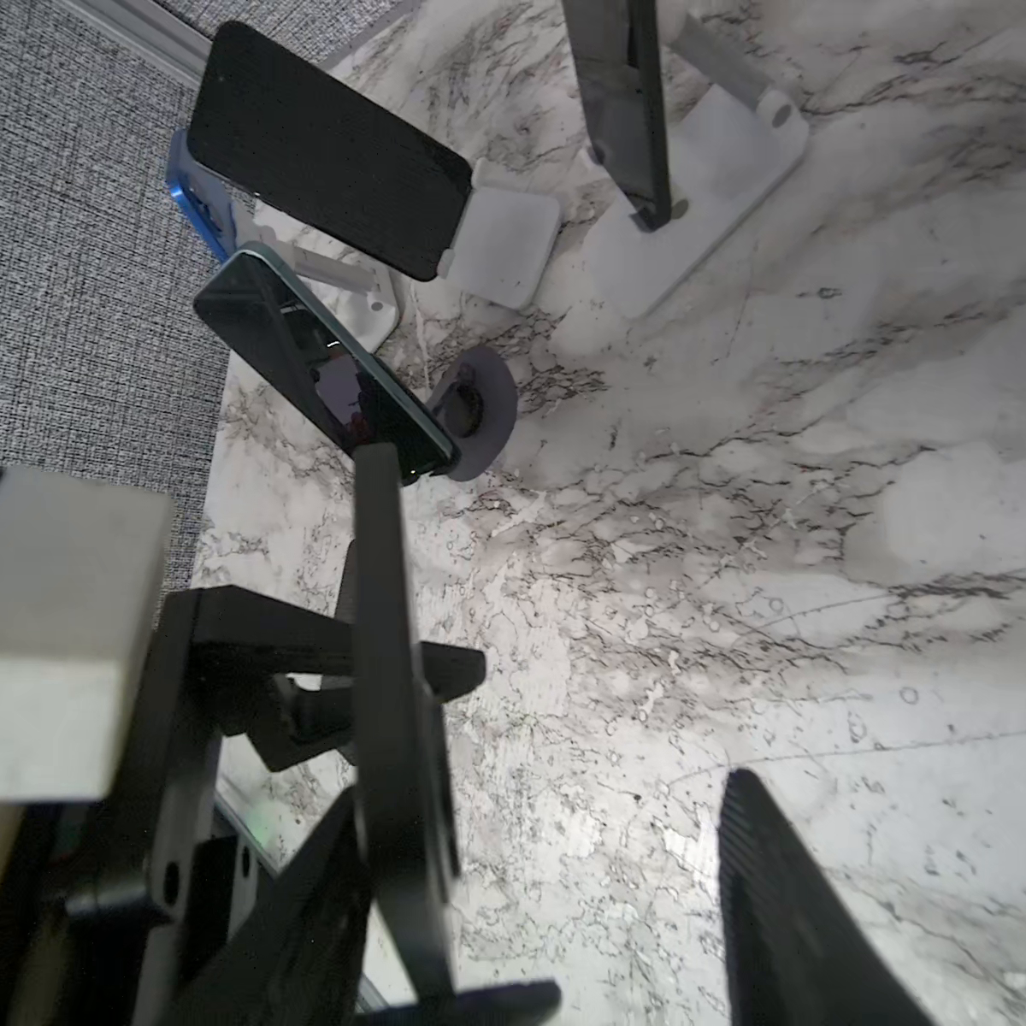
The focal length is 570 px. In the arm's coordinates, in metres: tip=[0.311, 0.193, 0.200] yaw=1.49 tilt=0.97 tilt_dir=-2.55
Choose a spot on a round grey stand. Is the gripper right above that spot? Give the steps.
Round grey stand: pixel (480, 409)
Spot straight below the gripper: (814, 712)
Error right in the picture ≈ -0.180 m
Error up in the picture ≈ 0.165 m
Picture right, in the arm's axes = (cos(yaw), sin(yaw)) = (cos(1.49), sin(1.49)) = (0.081, 0.997)
Picture up, in the arm's axes = (-sin(yaw), cos(yaw)) = (-0.997, 0.081)
Move = error right × picture right + error up × picture up = -0.180 × (0.081, 0.997) + 0.165 × (-0.997, 0.081) = (-0.179, -0.166) m
Target = tip + move = (0.311, 0.193) + (-0.179, -0.166) = (0.132, 0.027) m
Length of the move = √((-0.179)² + (-0.166)²) = 0.244 m
Lined up (within 0.02 m)? 0.244 ≥ 0.02, so no
